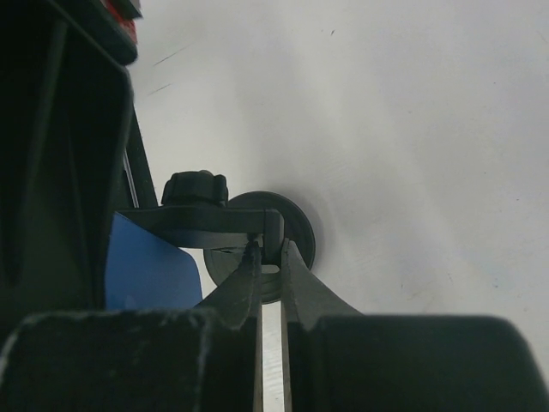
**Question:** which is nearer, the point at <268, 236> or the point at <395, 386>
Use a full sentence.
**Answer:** In the depth comparison of the point at <268, 236> and the point at <395, 386>, the closer one is the point at <395, 386>.

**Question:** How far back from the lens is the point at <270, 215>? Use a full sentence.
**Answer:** The z-distance from the camera to the point at <270, 215> is 14.0cm.

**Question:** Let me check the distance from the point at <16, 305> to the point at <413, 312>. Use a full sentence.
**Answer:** Going straight from the point at <16, 305> to the point at <413, 312> covers 31.4cm.

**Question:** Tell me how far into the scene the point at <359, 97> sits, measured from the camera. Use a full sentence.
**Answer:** The point at <359, 97> lies at roughly 36.2cm from the camera.

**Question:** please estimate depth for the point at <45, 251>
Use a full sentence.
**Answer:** In this image, the depth of the point at <45, 251> is roughly 5.9cm.

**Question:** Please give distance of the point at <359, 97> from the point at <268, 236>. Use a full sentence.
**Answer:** Measured point to point, the point at <359, 97> and the point at <268, 236> are 27.8cm apart.

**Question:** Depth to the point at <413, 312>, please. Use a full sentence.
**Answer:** The distance from the camera to the point at <413, 312> is 30.6cm.

